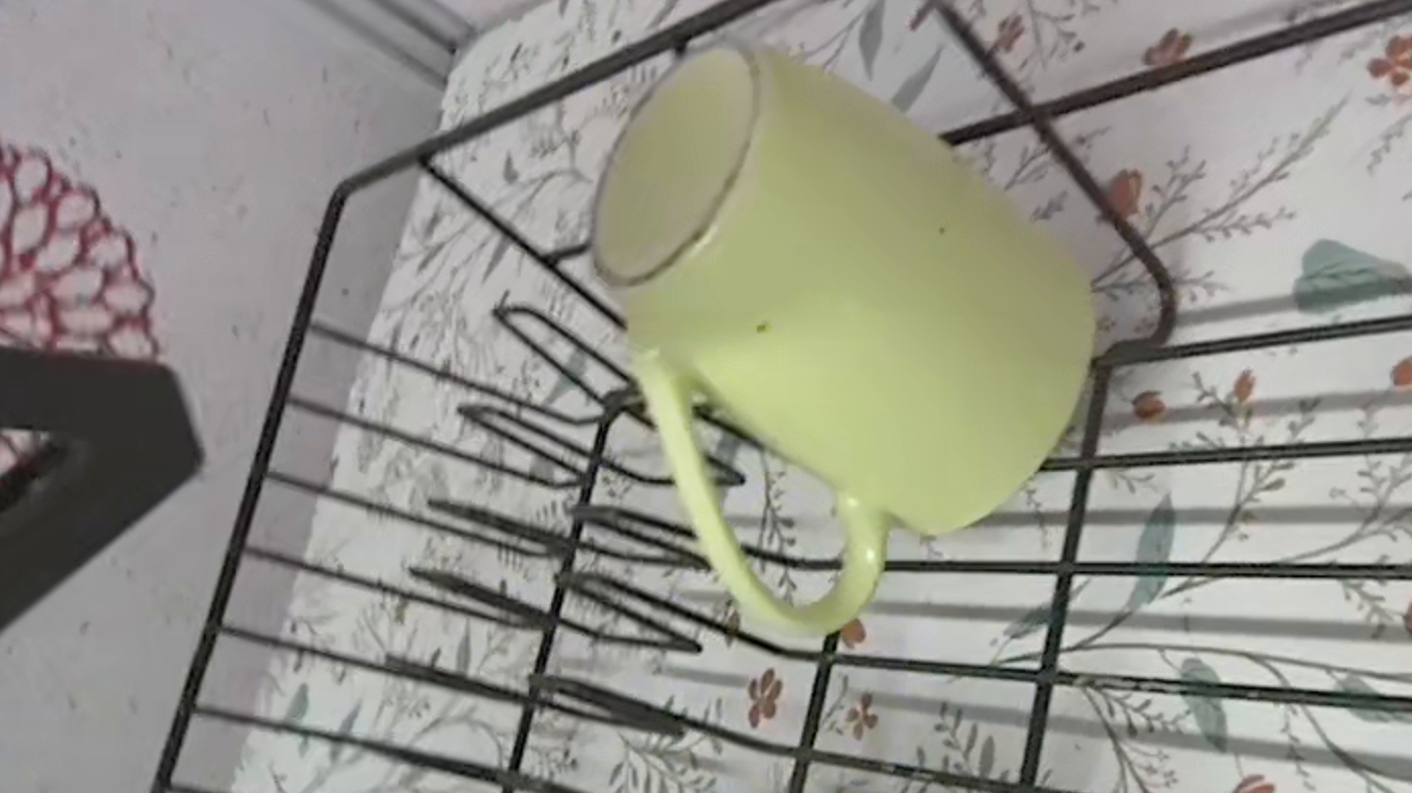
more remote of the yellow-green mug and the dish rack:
the dish rack
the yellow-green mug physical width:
4 inches
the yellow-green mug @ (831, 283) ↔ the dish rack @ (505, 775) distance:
10 inches
